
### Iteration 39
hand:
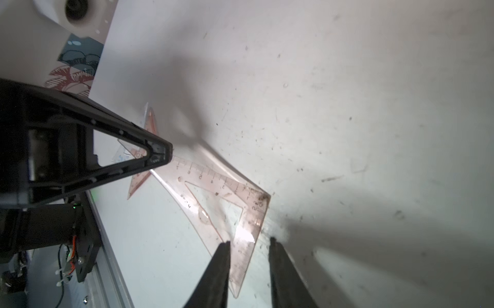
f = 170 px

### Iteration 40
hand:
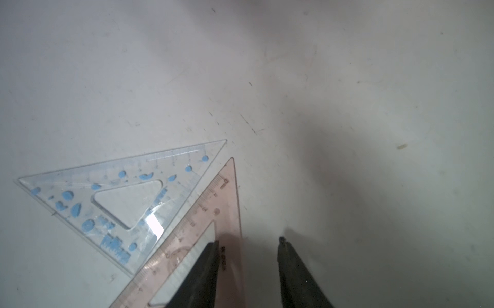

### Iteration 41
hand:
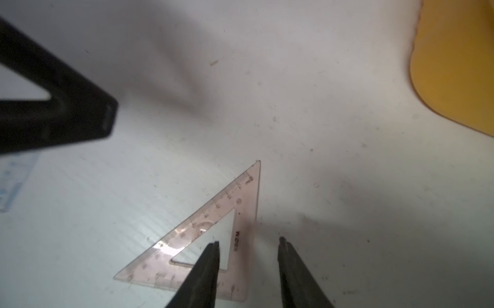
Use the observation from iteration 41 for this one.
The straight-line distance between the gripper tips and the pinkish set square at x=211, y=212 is 37 mm.
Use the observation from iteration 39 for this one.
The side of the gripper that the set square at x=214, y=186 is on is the left.
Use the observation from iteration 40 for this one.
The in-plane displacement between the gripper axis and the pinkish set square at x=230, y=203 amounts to 11 mm to the left and 17 mm up.
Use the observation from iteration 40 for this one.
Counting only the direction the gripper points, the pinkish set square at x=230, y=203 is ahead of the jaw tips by 17 mm.
